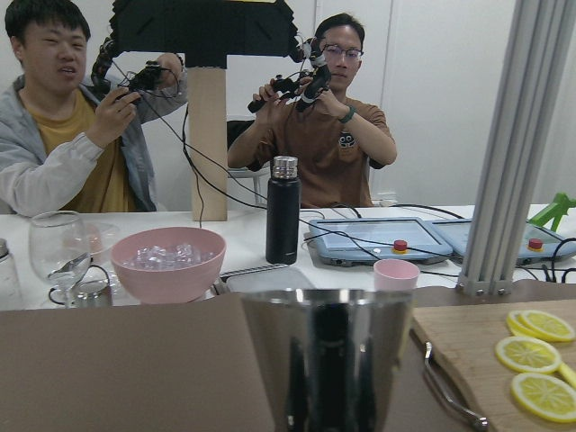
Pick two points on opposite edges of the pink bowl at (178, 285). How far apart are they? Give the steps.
Physical span ≈ 16.9 cm
Edges: (114, 267), (222, 263)
Apparent span = √((222 - 114)² + (267 - 263)²) = 108 px
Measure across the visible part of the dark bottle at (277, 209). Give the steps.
Physical span ≈ 6.5 cm
Edges: (267, 209), (298, 210)
Apparent span = √((298 - 267)² + (210 - 209)²) = 31 px
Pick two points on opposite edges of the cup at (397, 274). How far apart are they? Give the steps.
Physical span ≈ 7.8 cm
Edges: (373, 274), (418, 274)
Apparent span = 418 - 373 = 45 px
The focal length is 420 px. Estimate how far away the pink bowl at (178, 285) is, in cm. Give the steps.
Depth = focal length × physical span / apparent span = 420 × 16.9 / 108 = 65.7 cm
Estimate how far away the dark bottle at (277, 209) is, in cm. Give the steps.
Depth = focal length × physical span / apparent span = 420 × 6.5 / 31 = 88.1 cm
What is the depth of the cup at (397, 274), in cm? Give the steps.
Depth = focal length × physical span / apparent span = 420 × 7.8 / 45 = 72.8 cm
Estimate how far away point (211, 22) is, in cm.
97.6
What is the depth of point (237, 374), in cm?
42.1
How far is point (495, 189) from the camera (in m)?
0.529
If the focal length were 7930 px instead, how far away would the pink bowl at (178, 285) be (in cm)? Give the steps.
Depth = focal length × physical span / apparent span = 7930 × 16.9 / 108 = 1240.9 cm
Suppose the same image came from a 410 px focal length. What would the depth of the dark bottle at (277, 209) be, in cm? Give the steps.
Depth = focal length × physical span / apparent span = 410 × 6.5 / 31 = 86.0 cm
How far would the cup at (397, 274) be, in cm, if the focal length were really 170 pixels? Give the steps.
Depth = focal length × physical span / apparent span = 170 × 7.8 / 45 = 29.5 cm
